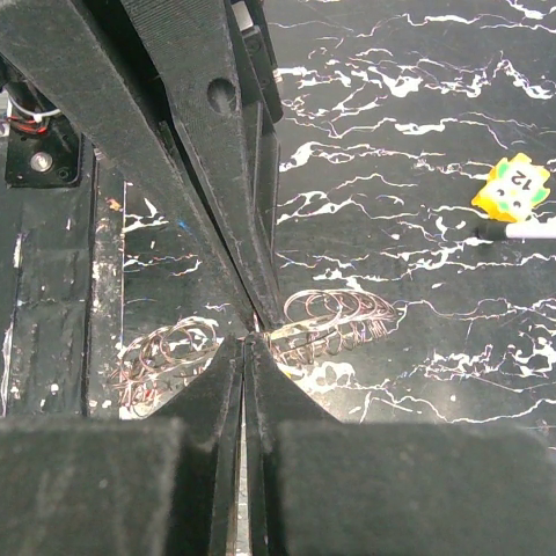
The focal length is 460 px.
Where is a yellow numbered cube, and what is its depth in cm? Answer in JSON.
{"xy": [516, 190], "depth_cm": 43.3}
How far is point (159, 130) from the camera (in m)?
0.128
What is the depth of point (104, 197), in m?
0.435
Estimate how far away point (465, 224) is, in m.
0.441
